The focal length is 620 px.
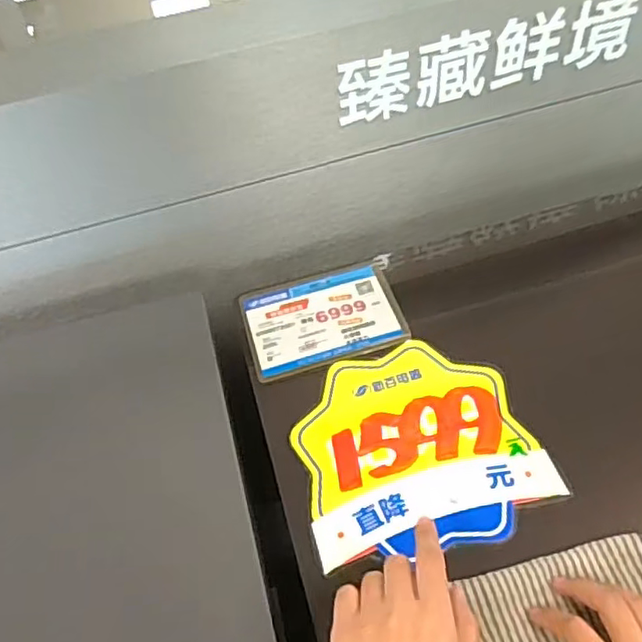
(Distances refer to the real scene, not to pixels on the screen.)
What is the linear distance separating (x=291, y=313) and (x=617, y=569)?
36.1 cm

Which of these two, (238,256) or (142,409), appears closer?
(238,256)

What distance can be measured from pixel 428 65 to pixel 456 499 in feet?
1.458

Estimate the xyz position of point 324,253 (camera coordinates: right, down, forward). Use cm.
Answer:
(0.5, -9.1, 82.9)

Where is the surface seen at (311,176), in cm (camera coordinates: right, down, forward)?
(-1.1, -16.7, 71.5)

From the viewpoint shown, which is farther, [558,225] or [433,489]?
[558,225]

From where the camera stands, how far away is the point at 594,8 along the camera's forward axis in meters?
0.667

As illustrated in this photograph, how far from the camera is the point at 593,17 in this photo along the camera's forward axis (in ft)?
2.213

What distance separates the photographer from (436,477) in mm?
516

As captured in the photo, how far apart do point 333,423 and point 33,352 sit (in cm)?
45.1

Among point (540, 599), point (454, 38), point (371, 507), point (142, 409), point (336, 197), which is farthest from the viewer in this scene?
point (142, 409)

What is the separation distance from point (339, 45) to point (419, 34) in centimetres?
8.4

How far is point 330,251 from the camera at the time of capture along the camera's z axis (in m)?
0.828

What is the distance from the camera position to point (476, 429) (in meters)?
0.538

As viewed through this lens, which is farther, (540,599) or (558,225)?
(558,225)

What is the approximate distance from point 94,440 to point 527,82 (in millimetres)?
754

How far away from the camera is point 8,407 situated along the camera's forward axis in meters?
0.803

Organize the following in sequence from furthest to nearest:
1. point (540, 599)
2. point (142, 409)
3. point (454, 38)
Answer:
point (142, 409)
point (454, 38)
point (540, 599)

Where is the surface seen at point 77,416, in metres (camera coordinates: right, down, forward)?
(-0.346, 0.136, 0.878)

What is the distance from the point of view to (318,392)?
1.890ft

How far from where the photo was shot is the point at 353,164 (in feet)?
2.371

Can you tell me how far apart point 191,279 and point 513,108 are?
0.450 m

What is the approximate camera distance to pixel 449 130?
73.3 cm
